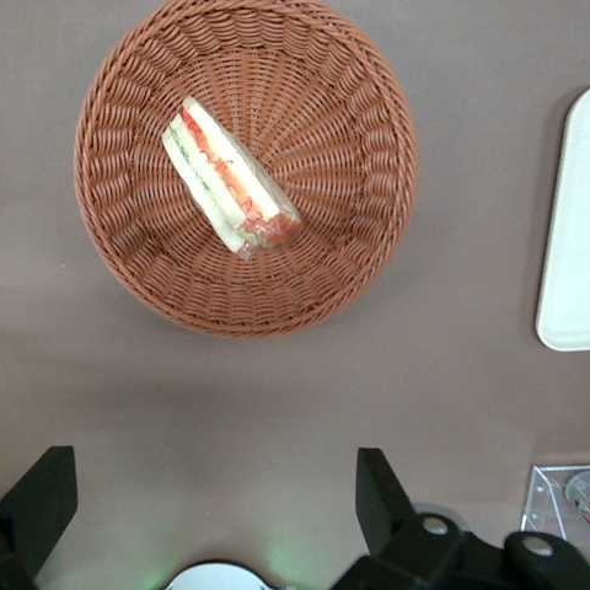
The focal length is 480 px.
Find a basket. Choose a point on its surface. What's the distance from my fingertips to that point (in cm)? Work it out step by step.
Where the fingertips would meet: at (220, 454), depth ≈ 16.3 cm
Basket: at (296, 82), depth ≈ 41.5 cm
Forward = object depth - fingertip depth = 41.5 - 16.3 = 25.2 cm
Right of the fingertips ≈ 4.8 cm
Down from the fingertips ≈ -24.3 cm
Straight-line distance = √(forward² + right² + down²) = √(25.2² + 4.8² + (-24.3)²) = 35.3 cm
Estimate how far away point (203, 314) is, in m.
0.461
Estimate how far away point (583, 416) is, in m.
0.547
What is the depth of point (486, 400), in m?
0.541
